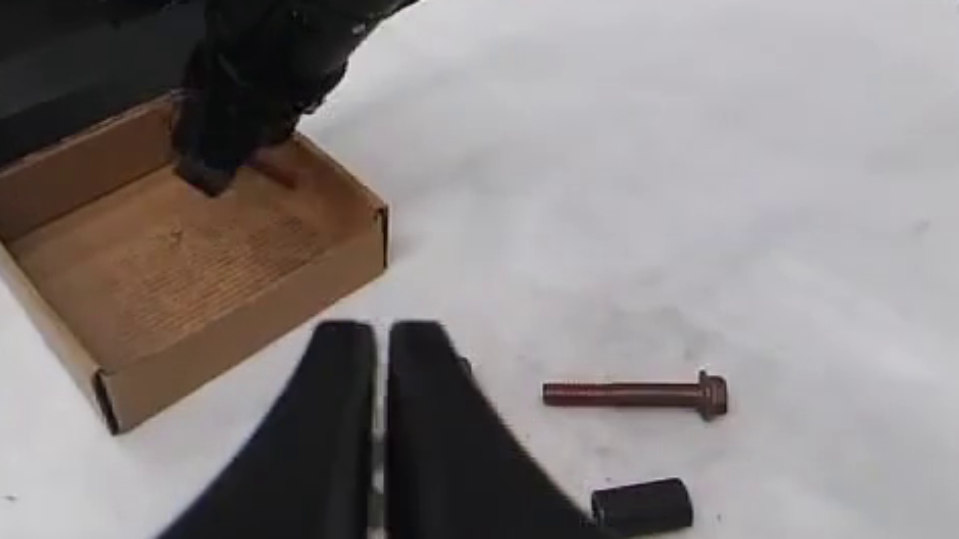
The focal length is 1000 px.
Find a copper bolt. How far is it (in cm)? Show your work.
Position in the image: (704, 397)
Opposite edges: (543, 396), (727, 396)
Apparent span = 727 − 543 = 184 px
Physical span ≈ 7.2 cm
Depth = focal length × physical span / apparent span = 1000 × 7.2 / 184 = 39.1 cm
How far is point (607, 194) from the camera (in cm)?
52.6
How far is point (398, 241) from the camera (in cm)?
50.7
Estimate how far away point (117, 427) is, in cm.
42.0
